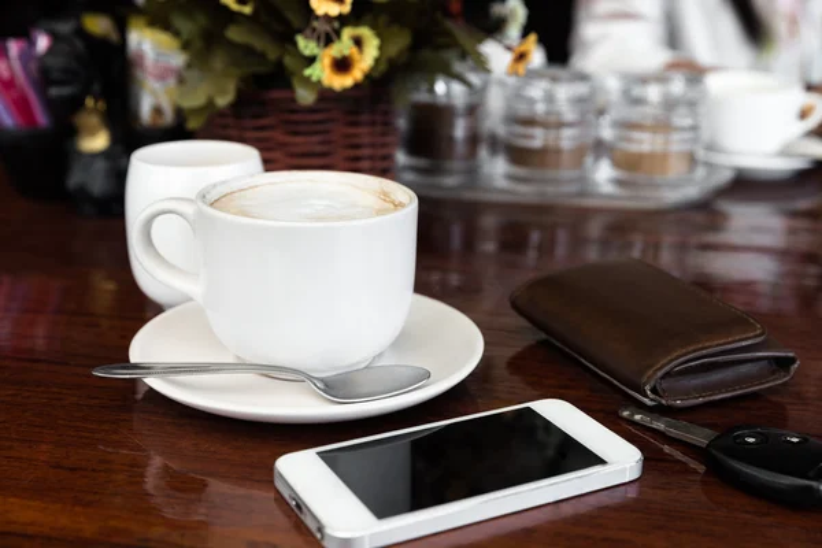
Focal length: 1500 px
The estimated distance from the car key seen at <752, 456> to the brown leather wallet seen at <654, 333> is nine centimetres.
The estimated distance from the white saucer seen at <296, 399> to the point at <633, 337> is fourteen centimetres.
The estimated distance from the point at <385, 200> to the metal teaspoon seen at <322, 385> is nine centimetres.
The estimated distance from the point at <222, 86> to the point at <256, 362> is twenty-seven centimetres.
The distance between the lens and the car key seen at <752, 456> is fifty-six centimetres.
